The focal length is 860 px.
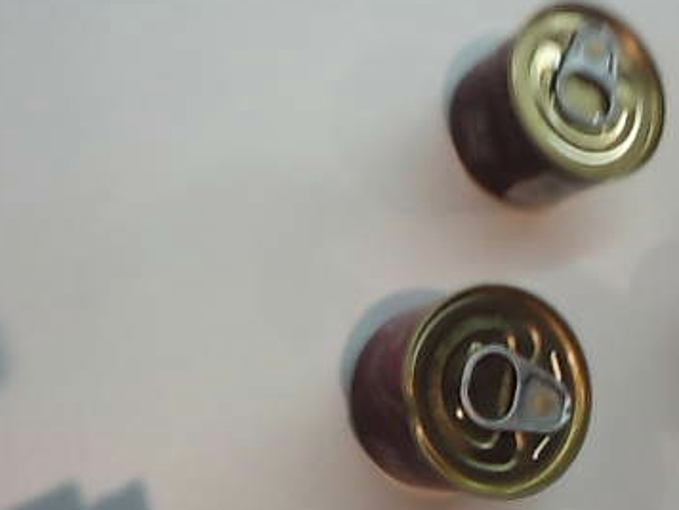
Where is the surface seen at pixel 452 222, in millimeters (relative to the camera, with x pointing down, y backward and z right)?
(-10, -263, 35)

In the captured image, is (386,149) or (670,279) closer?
(386,149)

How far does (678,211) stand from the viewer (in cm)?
29.8

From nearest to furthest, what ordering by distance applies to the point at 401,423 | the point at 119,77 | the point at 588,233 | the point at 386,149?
the point at 401,423 → the point at 119,77 → the point at 386,149 → the point at 588,233

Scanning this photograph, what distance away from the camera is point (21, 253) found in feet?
0.709

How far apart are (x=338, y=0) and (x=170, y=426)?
0.440 feet

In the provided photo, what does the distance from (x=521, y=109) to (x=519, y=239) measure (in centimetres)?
4.9

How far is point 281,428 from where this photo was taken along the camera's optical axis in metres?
0.229

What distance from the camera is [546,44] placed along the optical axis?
0.246m

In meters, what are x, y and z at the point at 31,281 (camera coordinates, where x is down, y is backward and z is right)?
(0.007, -0.215, -0.074)

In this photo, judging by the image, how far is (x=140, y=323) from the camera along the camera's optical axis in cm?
22.2

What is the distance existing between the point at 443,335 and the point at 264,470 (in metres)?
0.059

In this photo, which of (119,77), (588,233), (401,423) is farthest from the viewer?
(588,233)

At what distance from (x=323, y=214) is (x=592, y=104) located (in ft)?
0.276

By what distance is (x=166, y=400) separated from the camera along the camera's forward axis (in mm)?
220

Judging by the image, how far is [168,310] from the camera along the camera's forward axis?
0.226m

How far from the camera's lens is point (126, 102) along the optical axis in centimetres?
23.4

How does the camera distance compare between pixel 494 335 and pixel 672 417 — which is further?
pixel 672 417

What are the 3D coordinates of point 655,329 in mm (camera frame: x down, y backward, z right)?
(25, -282, 105)

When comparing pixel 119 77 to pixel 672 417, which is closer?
pixel 119 77

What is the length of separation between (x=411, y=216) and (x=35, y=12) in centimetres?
11.3

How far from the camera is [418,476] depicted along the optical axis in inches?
8.71
